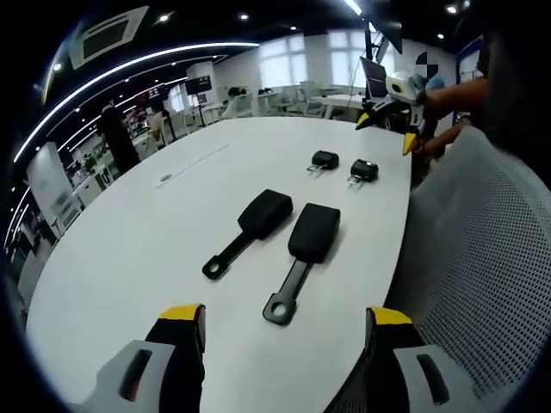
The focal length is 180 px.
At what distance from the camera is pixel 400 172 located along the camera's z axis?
0.354m

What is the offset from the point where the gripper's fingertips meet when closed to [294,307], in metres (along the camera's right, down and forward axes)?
(0.006, 0.034, 0.062)

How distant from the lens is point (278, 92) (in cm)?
335.1

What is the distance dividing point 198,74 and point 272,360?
6.062m

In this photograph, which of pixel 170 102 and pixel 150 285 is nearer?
pixel 150 285

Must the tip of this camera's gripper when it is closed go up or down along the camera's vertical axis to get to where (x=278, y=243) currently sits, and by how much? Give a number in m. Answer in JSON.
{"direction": "up", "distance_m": 0.026}

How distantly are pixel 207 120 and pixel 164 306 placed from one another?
377.1cm

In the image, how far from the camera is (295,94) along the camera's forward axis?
3.207 meters

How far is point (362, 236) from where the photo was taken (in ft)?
0.786

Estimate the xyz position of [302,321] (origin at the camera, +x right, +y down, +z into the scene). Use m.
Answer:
(0.018, 0.105, 0.168)

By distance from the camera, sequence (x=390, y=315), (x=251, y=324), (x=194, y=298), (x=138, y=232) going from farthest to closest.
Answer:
1. (x=138, y=232)
2. (x=194, y=298)
3. (x=251, y=324)
4. (x=390, y=315)

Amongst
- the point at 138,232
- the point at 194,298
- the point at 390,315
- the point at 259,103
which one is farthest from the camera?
the point at 259,103

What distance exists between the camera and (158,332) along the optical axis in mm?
63

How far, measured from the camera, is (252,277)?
212 millimetres

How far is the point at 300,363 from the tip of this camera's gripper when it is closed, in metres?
0.082

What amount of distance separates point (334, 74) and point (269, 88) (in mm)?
1611

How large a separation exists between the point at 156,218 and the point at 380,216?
0.424 meters

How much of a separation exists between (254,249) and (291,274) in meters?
0.065

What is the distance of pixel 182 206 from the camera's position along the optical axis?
33.4 centimetres

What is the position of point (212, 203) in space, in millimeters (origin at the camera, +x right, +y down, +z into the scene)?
(-138, -30, 329)

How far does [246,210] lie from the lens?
0.259 m

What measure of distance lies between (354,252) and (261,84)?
504.0 centimetres

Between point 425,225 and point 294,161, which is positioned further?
point 294,161

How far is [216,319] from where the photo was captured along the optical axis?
174mm

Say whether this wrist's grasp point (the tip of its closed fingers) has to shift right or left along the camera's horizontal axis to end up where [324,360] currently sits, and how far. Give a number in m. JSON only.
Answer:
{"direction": "right", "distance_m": 0.034}

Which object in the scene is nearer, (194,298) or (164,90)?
(194,298)

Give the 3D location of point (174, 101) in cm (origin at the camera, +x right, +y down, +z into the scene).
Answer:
(-298.2, -319.5, 353.2)
